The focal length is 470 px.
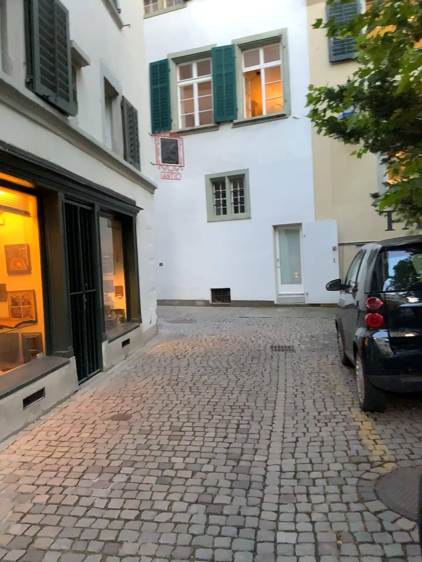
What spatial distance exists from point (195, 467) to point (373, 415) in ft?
5.72

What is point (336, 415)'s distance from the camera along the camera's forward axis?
408 cm

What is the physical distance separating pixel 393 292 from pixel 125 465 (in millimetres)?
2506

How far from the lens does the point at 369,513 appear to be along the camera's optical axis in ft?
8.25

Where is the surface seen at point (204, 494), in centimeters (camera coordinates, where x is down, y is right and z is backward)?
(131, -3, -281)

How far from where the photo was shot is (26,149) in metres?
4.13

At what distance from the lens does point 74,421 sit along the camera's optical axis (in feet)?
13.3

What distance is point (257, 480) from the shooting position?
2963mm

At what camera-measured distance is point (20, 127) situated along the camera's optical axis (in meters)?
4.22

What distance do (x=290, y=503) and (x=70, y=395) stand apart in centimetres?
288

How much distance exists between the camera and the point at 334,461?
319cm

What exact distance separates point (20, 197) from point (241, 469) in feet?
10.5

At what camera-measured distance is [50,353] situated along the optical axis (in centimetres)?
493

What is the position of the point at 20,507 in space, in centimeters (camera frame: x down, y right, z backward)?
(132, -108, -267)

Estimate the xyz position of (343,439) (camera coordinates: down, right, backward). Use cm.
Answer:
(124, 100, -355)

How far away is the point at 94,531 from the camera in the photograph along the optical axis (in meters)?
2.44
